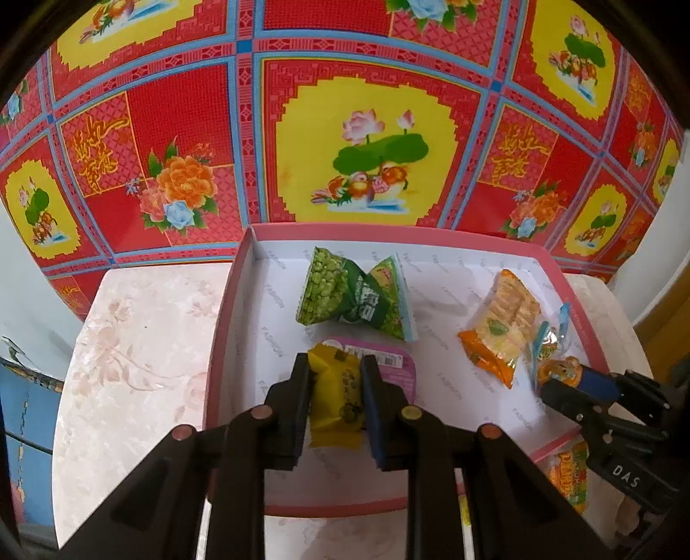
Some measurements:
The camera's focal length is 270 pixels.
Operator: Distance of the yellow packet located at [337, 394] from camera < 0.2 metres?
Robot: yes
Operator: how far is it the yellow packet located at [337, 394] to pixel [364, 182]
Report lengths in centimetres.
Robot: about 13.1 centimetres
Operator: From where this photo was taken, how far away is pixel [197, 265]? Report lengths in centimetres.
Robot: about 19.1 centimetres
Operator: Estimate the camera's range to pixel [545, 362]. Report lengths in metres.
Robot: about 0.139 metres
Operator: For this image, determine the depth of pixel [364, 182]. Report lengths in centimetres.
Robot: about 16.1 centimetres
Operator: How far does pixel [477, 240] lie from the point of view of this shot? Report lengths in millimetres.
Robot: about 203 millimetres
